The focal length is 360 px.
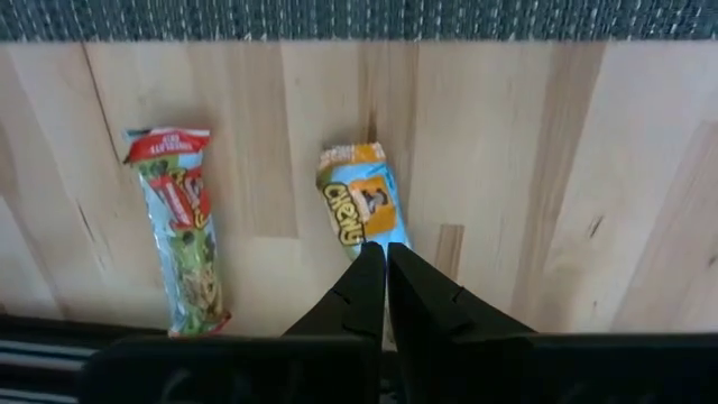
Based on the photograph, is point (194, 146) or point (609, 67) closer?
point (609, 67)

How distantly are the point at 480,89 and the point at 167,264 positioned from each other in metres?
0.19

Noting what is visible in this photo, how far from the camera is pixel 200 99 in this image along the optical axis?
6.74 inches

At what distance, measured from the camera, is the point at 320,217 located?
0.19m

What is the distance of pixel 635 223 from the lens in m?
0.17

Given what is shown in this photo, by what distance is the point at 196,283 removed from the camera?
192 mm

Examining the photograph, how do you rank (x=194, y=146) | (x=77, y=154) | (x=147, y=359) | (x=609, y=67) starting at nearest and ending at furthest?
(x=147, y=359)
(x=609, y=67)
(x=194, y=146)
(x=77, y=154)

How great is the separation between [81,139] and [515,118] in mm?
215

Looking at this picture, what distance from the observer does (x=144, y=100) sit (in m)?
0.17

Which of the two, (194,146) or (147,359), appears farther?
(194,146)

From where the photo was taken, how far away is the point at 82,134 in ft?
0.61

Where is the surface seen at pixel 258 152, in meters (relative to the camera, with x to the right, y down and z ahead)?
(-0.049, -0.024, 0.180)

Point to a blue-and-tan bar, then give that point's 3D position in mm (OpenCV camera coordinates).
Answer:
(361, 210), at (2, 4, 171)

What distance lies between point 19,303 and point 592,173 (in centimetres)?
36.6

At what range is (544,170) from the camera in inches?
6.59

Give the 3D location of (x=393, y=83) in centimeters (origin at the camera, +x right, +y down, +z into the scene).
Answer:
(1.5, -5.1, 15.8)

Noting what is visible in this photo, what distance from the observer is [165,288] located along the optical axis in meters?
0.21

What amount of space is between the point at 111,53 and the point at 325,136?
4.14 inches
